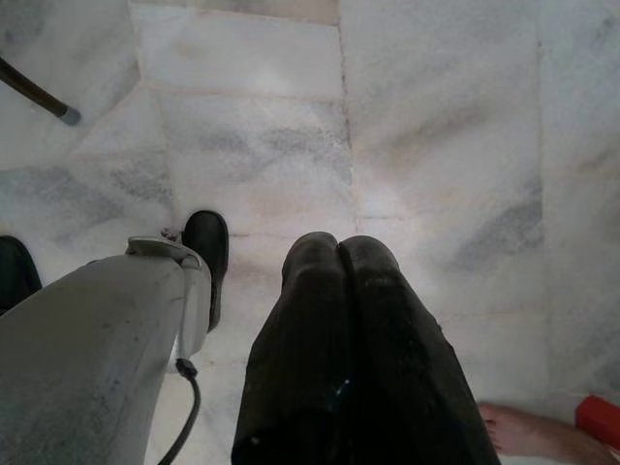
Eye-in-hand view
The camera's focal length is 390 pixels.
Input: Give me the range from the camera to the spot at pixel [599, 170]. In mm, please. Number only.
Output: 648
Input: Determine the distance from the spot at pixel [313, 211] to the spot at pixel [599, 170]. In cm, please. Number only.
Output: 48
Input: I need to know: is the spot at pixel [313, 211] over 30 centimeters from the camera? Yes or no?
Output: yes
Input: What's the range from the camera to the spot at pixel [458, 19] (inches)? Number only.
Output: 24
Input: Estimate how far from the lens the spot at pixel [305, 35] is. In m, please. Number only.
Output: 0.59
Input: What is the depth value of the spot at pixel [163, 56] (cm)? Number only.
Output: 59
